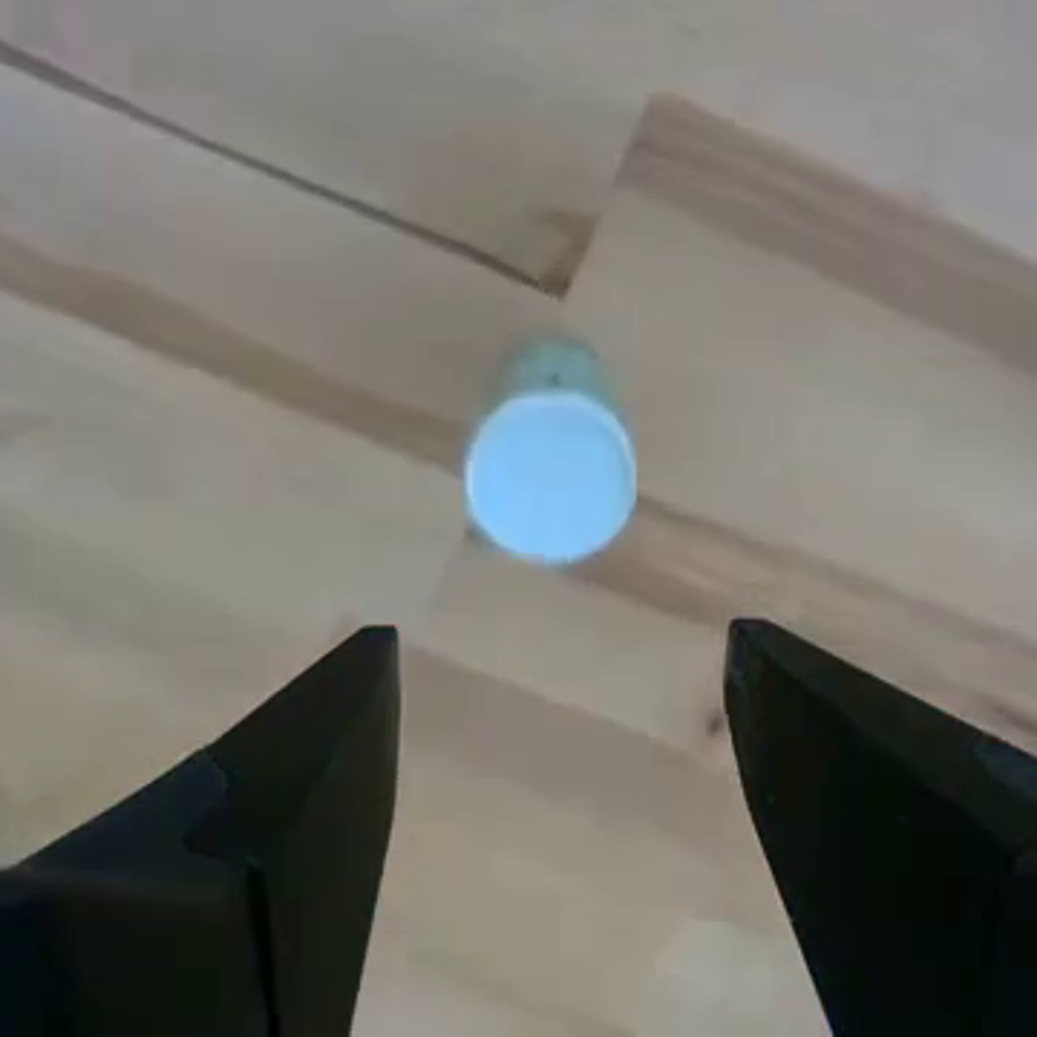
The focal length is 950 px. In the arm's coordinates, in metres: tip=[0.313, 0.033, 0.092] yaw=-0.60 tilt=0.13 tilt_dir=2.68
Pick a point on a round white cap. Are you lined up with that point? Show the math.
Round white cap: pixel (551, 479)
Going straight down, the gripper lands at: (595, 552)
Gap right in the image ≈ -0.007 m
Gap up in the image ≈ 0.010 m
Image right, in the arm's axes = (cos(yaw), sin(yaw)) = (cos(-0.60), sin(-0.60)) = (0.825, -0.565)
Image up, in the arm's axes = (-sin(yaw), cos(yaw)) = (0.565, 0.825)
Move = gap right · image right + gap up · image up = -0.007 · (0.825, -0.565) + 0.010 · (0.565, 0.825) = (0.000, 0.012) m
New position = tip + move = (0.313, 0.033) + (0.000, 0.012) = (0.313, 0.045) m
Distance to move = √(0.000² + 0.012²) = 0.012 m
Lined up (within 0.02 m)? 0.012 < 0.02, so yes
